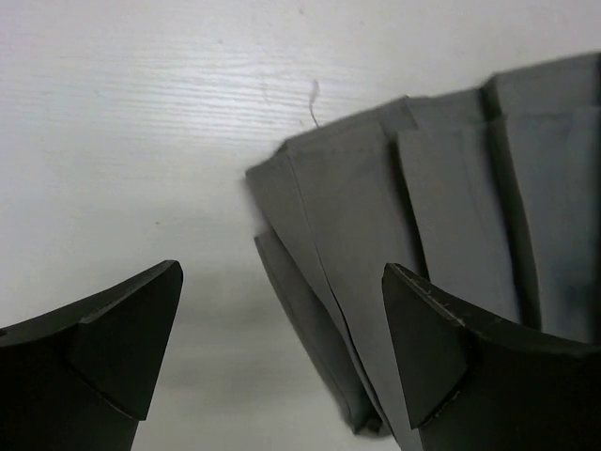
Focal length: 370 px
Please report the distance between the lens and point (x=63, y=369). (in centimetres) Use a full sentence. In camera coordinates, point (x=63, y=369) has a depth of 7.6 cm.
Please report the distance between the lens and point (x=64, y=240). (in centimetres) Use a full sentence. In camera coordinates, point (x=64, y=240) has a depth of 22.1 cm.
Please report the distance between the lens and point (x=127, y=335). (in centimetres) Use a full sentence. In camera coordinates, point (x=127, y=335) has a depth of 10.4 cm.
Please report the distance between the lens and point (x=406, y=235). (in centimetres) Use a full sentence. In camera coordinates, point (x=406, y=235) has a depth of 25.1 cm.
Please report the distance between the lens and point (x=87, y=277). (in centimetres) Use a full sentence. In camera coordinates, point (x=87, y=277) has a depth of 22.6 cm.
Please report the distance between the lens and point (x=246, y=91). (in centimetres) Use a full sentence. In camera coordinates, point (x=246, y=91) has a depth of 23.8 cm.
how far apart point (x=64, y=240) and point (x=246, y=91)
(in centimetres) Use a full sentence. The Euclidean distance from point (x=64, y=240) to point (x=246, y=91) measures 14.5 cm.
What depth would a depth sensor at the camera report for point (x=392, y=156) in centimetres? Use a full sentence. Point (x=392, y=156) appears at a camera distance of 24.7 cm.
